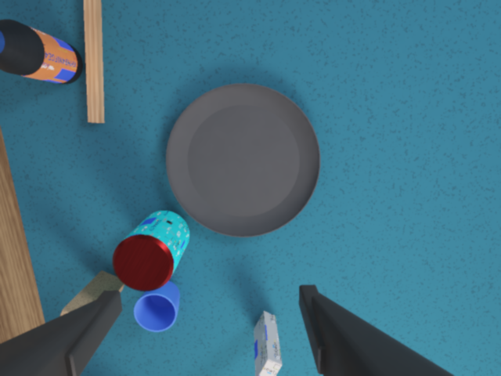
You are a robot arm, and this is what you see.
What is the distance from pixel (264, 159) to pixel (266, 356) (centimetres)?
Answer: 26.8 centimetres
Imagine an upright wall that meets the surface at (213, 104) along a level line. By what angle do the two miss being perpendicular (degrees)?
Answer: 23°
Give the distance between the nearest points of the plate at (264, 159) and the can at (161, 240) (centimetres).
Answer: 1.5 centimetres
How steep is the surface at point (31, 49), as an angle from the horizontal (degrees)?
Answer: 62°
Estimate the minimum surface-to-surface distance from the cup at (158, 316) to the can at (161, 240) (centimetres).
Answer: 3.6 centimetres
